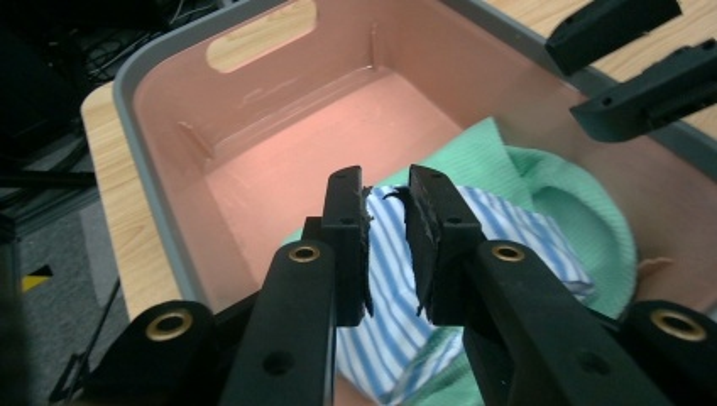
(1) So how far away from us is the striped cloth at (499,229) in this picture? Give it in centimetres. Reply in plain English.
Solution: From the lens, the striped cloth at (499,229) is about 18.9 centimetres away.
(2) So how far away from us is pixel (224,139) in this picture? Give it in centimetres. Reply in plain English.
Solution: From the lens, pixel (224,139) is about 28.1 centimetres away.
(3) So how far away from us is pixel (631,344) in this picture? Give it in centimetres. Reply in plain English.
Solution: From the lens, pixel (631,344) is about 5.3 centimetres away.
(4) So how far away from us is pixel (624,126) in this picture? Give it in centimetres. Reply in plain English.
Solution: From the lens, pixel (624,126) is about 12.7 centimetres away.
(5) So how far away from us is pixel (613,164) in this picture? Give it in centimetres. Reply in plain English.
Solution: From the lens, pixel (613,164) is about 17.3 centimetres away.
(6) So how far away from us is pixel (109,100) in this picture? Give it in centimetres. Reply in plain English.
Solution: From the lens, pixel (109,100) is about 33.4 centimetres away.
